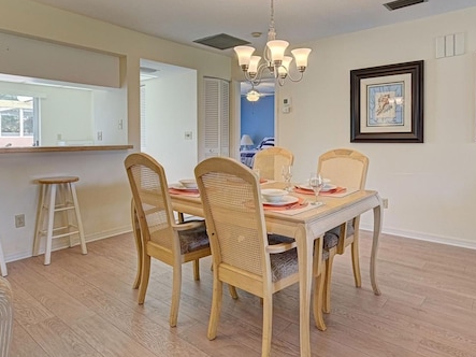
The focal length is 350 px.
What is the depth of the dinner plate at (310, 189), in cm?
240.9
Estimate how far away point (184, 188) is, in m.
2.47
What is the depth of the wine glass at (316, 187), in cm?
209.2
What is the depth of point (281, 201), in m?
1.90
